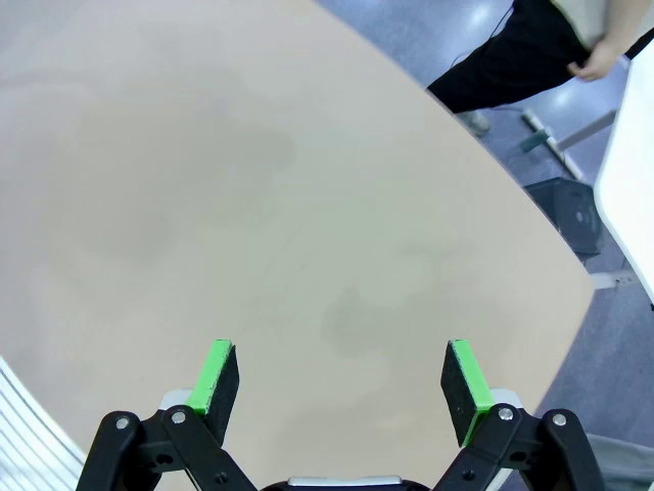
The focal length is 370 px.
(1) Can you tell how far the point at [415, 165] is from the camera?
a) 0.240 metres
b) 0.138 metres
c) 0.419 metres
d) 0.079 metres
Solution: c)
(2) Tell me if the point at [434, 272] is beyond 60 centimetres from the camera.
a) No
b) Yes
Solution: a)
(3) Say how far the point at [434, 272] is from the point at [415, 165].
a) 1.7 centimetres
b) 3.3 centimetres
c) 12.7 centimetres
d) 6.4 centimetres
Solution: c)
